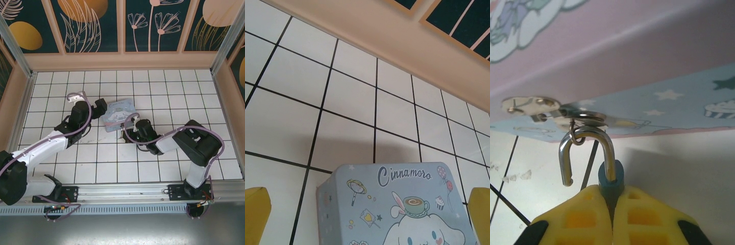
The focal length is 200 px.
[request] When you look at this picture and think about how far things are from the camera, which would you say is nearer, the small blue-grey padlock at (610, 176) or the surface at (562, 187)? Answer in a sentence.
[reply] In the comparison between the small blue-grey padlock at (610, 176) and the surface at (562, 187), the closer to the camera is the small blue-grey padlock at (610, 176).
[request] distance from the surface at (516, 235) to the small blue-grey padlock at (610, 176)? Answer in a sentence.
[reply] From the surface at (516, 235) to the small blue-grey padlock at (610, 176) it is 119 mm.
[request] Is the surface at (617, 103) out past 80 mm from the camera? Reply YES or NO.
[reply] NO
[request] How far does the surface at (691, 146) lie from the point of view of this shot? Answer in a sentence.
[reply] The surface at (691, 146) is at a depth of 91 mm.
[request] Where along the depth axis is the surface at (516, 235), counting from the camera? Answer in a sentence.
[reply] The distance from the camera to the surface at (516, 235) is 151 mm.
